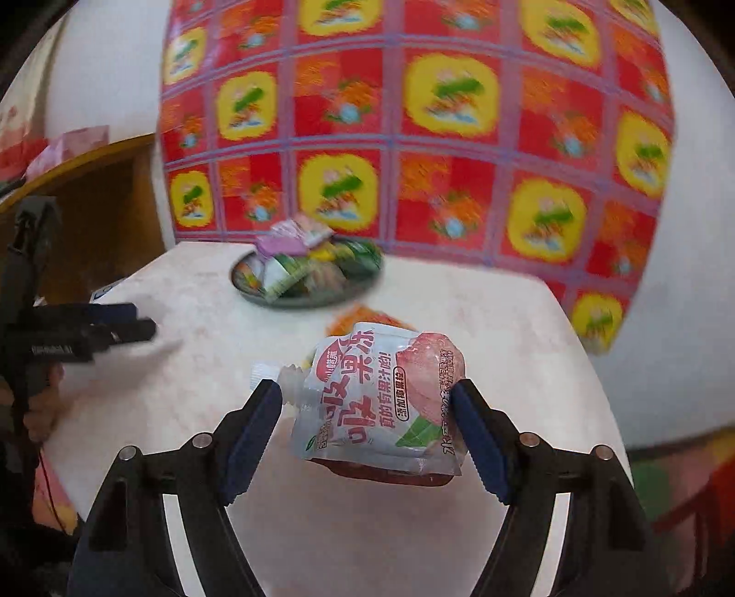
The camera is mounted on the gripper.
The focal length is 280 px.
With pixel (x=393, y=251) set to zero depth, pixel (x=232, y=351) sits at -184mm.
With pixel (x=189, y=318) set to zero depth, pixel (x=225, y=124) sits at 86mm.
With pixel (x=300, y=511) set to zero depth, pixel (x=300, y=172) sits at 250mm.
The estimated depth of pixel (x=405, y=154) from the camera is 321mm.
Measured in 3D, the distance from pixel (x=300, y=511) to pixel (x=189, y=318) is 222mm.
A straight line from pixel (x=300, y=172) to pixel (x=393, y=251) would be 179mm long.
